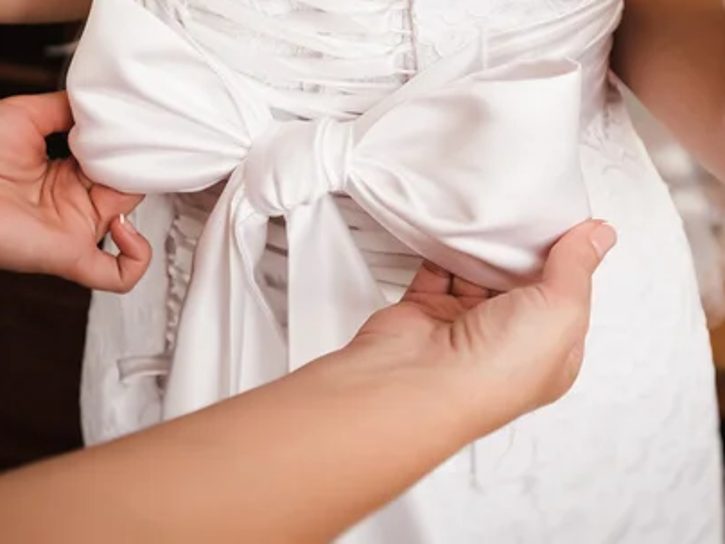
[request] What distance separates the bow knot at (384, 160) from point (456, 61) (cm)? Return JSON.
[reply] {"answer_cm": 4.9}
[request] depth of the bow knot at (384, 160)
Measure in cm. Return JSON.
[reply] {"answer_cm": 68.3}
[request] Guess how far point (456, 61) is from the lens. Measure in cm. Return JSON.
[reply] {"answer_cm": 68.0}
[request] Could you estimate how far point (453, 293) is from the camera (cm)? Return JSON.
[reply] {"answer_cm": 70.5}
[request] Camera-to-point (336, 320) range (cm)? Return JSON.
[reply] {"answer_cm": 71.4}
[request] is point (686, 376) further away than 100 cm from cam
Return JSON.
[reply] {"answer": false}
